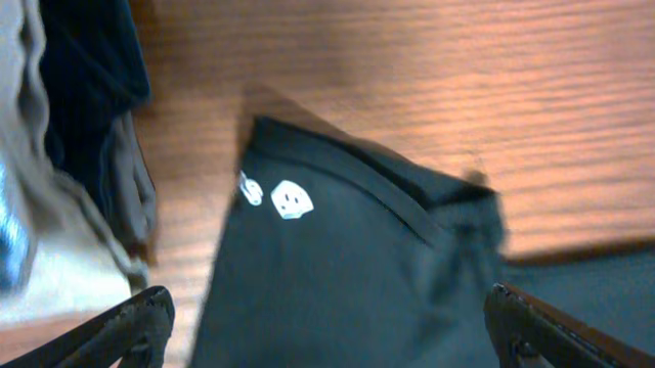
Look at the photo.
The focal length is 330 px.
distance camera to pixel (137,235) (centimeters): 14.0
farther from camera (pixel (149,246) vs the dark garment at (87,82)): pixel (149,246)
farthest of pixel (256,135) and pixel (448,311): pixel (448,311)
